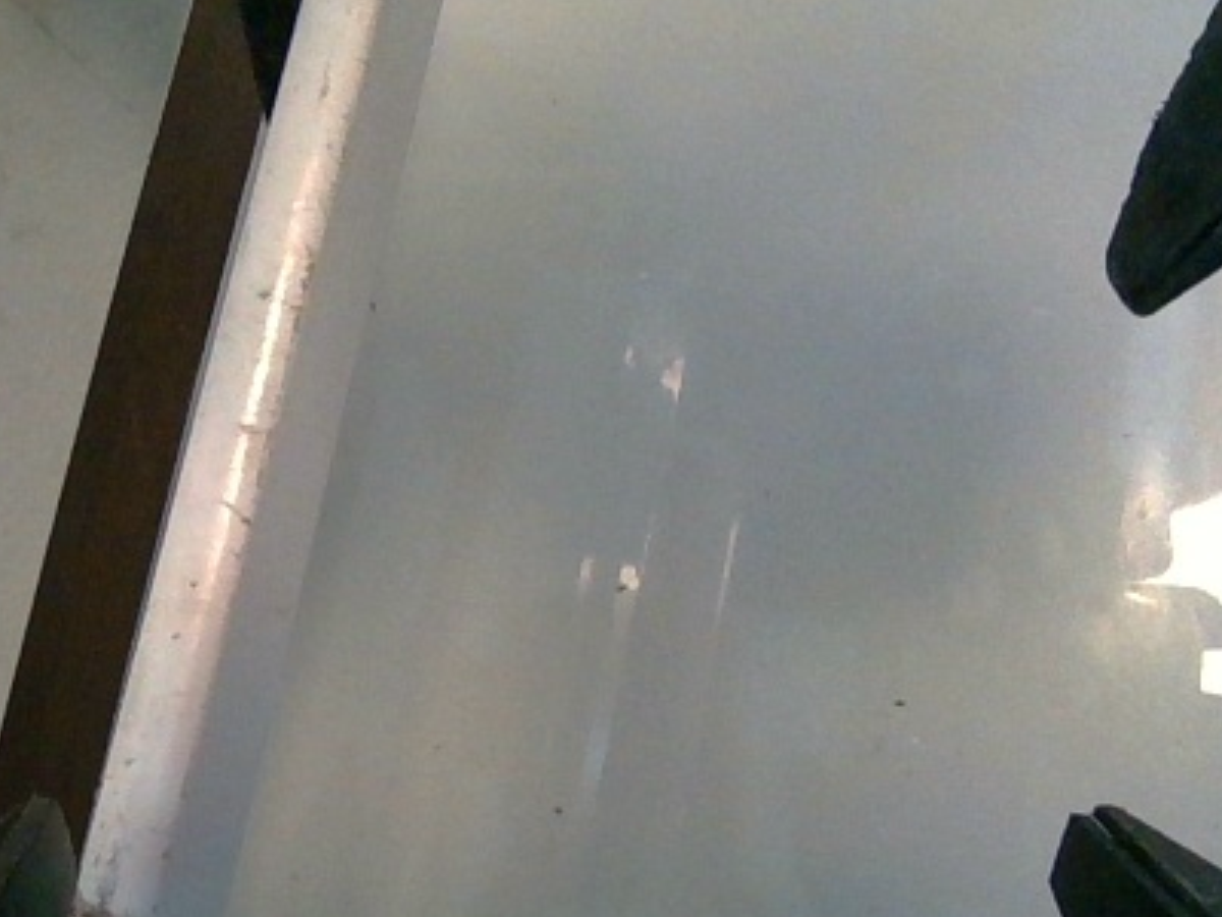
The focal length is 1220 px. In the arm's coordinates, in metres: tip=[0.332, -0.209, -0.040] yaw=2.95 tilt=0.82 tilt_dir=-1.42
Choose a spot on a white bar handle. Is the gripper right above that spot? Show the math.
White bar handle: at (252, 554)
Going straight down, the gripper lands at: (732, 882)
Gap right in the picture ≈ -0.015 m
Gap up in the picture ≈ 0.020 m
Picture right, in the arm's axes = (cos(yaw), sin(yaw)) = (cos(2.95), sin(2.95)) = (-0.982, 0.190)
Picture up, in the arm's axes = (-sin(yaw), cos(yaw)) = (-0.190, -0.982)
Move = gap right × picture right + gap up × picture up = -0.015 × (-0.982, 0.190) + 0.020 × (-0.190, -0.982) = (0.011, -0.022) m
New position = tip + move = (0.332, -0.209) + (0.011, -0.022) = (0.343, -0.231) m
Length of the move = √(0.011² + (-0.022)²) = 0.025 m
Lined up (within 0.02 m)? 0.025 ≥ 0.02, so no
